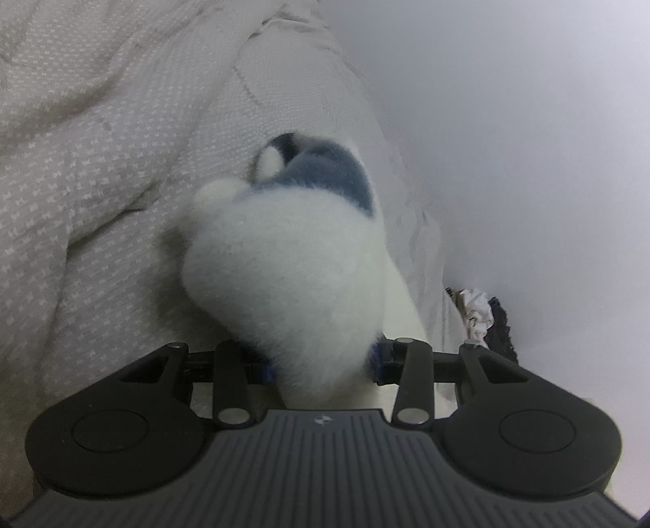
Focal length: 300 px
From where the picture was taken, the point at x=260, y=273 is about 10 centimeters away.
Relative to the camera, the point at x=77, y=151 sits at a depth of 9 centimeters.
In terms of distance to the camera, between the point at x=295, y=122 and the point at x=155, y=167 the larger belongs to the point at x=295, y=122.
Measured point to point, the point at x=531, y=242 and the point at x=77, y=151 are 131 centimeters apart.
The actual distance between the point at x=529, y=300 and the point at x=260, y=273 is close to 138 centimeters.
